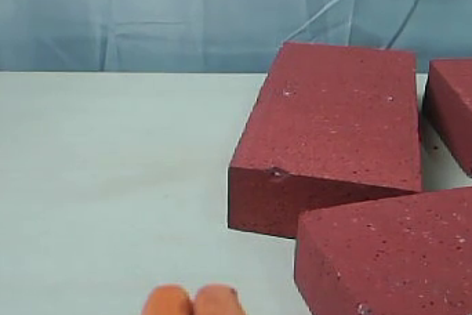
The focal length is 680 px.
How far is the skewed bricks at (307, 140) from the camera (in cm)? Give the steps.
Real span ≈ 12.2 cm
Edge pixels: (239, 140), (418, 140)
Span in pixels = 418 - 239 = 179 px
Distance from the camera = focal length · real span / span in pixels = 680 · 12.2 / 179 = 46.3 cm
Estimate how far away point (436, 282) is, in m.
0.337
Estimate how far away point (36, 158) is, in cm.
54.7
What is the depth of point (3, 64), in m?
0.742
